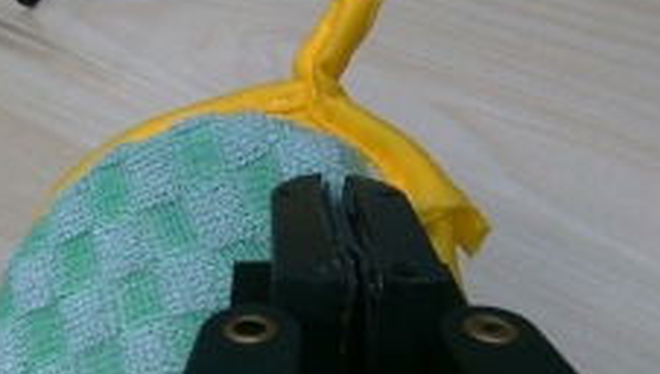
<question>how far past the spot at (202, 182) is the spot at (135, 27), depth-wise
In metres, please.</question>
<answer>around 0.125 m</answer>
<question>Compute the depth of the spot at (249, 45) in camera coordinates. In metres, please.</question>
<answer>around 0.251 m</answer>
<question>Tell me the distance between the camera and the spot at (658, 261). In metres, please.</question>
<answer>around 0.205 m</answer>
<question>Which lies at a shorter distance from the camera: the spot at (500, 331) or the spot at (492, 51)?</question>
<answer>the spot at (500, 331)</answer>
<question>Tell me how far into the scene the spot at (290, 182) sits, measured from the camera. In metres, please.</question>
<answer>around 0.110 m</answer>
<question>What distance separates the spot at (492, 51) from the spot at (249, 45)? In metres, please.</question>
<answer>around 0.093 m</answer>
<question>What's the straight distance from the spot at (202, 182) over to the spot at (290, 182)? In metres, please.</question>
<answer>around 0.032 m</answer>
